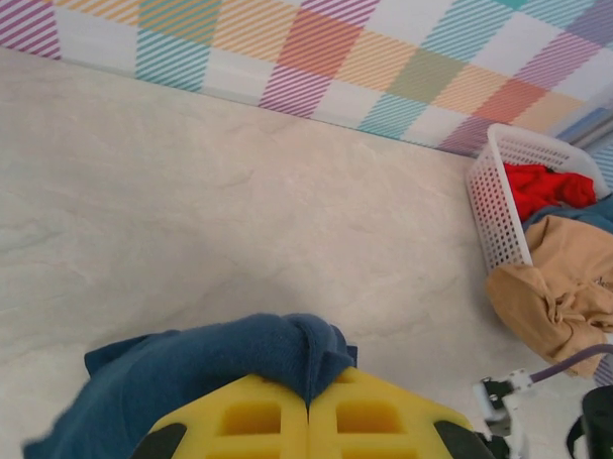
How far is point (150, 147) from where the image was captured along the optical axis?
19.54 inches

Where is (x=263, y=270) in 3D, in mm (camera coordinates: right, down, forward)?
(-53, 51, 486)

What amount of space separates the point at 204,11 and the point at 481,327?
0.57 m

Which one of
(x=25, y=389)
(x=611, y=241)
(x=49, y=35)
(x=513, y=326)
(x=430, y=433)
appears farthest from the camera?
(x=611, y=241)

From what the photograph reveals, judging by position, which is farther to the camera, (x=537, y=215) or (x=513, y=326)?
(x=537, y=215)

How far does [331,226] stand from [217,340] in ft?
1.54

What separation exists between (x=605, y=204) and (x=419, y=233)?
0.34 meters

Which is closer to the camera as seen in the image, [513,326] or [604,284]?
[513,326]

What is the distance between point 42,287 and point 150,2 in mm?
330

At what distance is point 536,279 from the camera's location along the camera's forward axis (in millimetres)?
511

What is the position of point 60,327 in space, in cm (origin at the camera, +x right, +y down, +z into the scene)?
(-23.7, 9.4, 37.7)

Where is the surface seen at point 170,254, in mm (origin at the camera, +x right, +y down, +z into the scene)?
(-155, 29, 449)

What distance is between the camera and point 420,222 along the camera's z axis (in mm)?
629

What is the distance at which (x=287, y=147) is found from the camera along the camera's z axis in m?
0.58

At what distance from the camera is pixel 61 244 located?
40.8 centimetres

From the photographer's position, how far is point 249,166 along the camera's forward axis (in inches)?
21.42

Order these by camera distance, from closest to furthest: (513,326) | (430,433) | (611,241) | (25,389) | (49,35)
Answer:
(430,433)
(25,389)
(49,35)
(513,326)
(611,241)

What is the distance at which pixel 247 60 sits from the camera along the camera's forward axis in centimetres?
52.7

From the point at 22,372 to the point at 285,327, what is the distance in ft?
1.25

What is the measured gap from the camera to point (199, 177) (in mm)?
506

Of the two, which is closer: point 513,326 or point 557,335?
point 557,335

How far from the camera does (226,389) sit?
74 millimetres

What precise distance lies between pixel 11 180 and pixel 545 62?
2.342 ft
